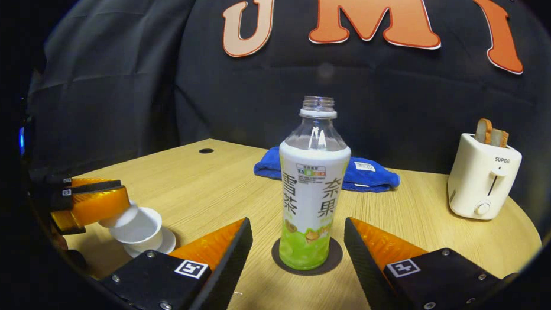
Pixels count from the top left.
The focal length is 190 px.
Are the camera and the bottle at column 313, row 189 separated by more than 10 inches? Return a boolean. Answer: False
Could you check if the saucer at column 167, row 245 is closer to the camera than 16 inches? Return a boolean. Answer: True
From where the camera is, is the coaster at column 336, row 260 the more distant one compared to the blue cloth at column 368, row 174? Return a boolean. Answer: False
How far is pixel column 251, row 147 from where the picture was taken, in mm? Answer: The camera is 692 millimeters from pixel column 251, row 147.
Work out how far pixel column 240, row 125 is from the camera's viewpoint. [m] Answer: Roughly 0.681 meters from the viewpoint.
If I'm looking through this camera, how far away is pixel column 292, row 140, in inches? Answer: Roughly 5.1 inches from the viewpoint.
